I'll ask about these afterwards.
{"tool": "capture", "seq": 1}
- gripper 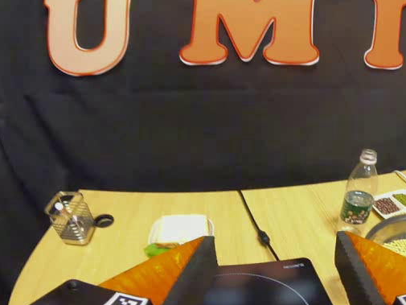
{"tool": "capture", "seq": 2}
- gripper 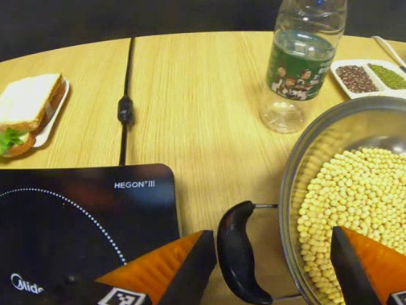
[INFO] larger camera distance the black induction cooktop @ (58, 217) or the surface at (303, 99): The surface at (303, 99).
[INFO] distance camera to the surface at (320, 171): 23 cm.
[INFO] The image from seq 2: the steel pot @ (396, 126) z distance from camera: 22 cm.
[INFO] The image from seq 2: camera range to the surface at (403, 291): 6 cm.
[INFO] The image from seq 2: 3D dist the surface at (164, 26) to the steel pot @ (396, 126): 44 cm.
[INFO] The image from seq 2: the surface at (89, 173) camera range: 22 cm.
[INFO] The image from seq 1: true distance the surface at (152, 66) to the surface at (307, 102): 41 cm.
